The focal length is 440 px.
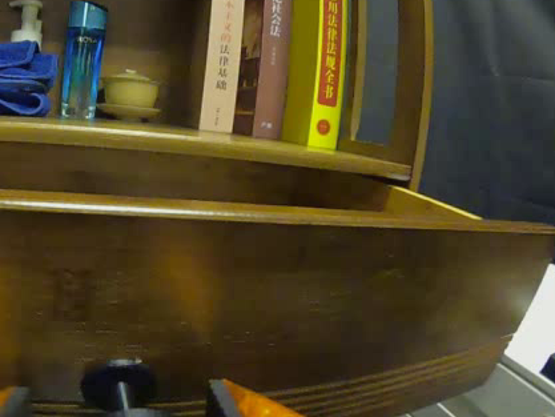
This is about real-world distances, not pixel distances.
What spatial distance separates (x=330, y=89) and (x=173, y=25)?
32.6 centimetres

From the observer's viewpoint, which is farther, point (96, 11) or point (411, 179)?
point (96, 11)

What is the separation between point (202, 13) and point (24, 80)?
0.309 meters

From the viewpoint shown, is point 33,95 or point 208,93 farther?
point 208,93

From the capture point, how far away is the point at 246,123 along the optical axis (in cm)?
58.2

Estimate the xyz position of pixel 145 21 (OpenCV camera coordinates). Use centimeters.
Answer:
(-19.3, -35.8, 64.0)

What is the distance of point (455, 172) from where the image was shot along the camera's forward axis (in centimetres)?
148.2

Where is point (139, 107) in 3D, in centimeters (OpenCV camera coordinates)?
(-19.2, -17.0, 59.2)

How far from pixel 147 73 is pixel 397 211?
482 millimetres

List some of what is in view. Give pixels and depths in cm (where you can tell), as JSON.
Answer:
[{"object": "pump bottle", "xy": [29, 21], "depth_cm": 52.1}, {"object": "blue bottle", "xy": [83, 57], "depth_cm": 55.4}, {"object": "countertop", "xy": [173, 137], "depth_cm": 31.3}, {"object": "wooden drawer", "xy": [53, 283]}, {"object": "small cup", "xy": [129, 91], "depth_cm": 57.6}]

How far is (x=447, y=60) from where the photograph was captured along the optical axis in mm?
1472

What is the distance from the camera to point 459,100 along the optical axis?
1482 mm

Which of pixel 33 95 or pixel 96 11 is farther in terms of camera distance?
pixel 96 11

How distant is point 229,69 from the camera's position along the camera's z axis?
530 millimetres

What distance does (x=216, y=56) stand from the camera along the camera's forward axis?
521mm

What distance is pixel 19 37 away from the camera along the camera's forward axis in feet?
1.693

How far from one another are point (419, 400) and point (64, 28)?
70.9 centimetres

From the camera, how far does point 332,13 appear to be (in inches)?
19.90
